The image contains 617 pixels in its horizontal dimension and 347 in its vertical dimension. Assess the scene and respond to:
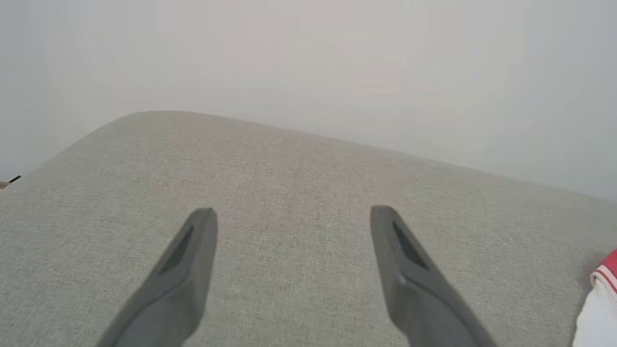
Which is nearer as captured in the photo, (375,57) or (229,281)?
(229,281)

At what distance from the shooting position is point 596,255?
347 mm

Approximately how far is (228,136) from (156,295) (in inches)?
15.39

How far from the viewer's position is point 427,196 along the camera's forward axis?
15.36 inches

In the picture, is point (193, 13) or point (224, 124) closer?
point (224, 124)

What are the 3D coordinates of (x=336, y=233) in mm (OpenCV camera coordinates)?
(23, 49, 317)

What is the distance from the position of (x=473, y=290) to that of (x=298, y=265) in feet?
0.42

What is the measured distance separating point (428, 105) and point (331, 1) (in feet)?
0.77

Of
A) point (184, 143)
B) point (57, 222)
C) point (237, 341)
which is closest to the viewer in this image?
point (237, 341)

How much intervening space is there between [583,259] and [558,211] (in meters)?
0.08

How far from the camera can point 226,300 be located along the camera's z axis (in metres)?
0.25

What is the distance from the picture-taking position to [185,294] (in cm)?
7.8

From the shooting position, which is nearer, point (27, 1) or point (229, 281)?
point (229, 281)

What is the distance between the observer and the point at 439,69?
2.085 feet

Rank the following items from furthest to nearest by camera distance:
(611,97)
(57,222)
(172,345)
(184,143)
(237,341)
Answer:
(611,97) → (184,143) → (57,222) → (237,341) → (172,345)

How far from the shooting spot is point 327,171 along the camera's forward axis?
1.330 feet

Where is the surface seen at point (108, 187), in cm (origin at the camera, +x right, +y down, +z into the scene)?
(-17.9, 1.2, 34.0)

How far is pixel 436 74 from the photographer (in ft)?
2.10

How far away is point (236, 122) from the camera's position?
1.680 ft

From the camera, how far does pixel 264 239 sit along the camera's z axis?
0.982ft

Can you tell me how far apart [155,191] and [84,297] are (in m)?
0.12

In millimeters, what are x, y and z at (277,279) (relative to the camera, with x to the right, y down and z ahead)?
(-22, 74, 268)

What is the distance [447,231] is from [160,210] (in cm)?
24.6
